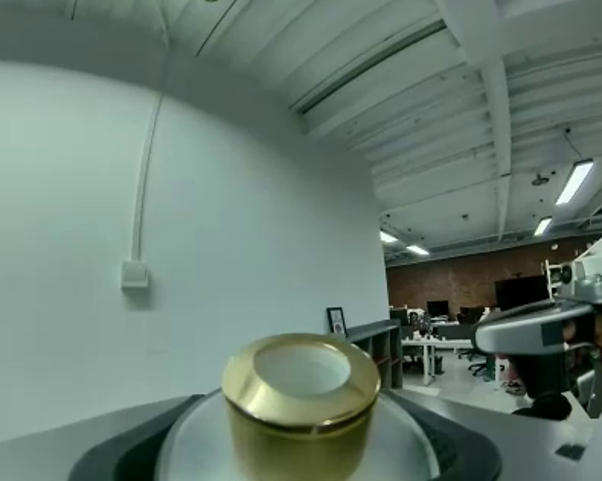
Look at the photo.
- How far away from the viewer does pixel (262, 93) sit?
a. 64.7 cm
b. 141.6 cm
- b
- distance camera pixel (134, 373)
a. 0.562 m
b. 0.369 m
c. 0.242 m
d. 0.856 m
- a
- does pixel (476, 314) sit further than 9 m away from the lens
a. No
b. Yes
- a
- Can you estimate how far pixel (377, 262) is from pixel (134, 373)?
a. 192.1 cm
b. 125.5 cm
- a
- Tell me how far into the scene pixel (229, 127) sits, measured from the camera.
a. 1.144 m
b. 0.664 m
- a
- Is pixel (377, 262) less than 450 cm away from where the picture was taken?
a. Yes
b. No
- a
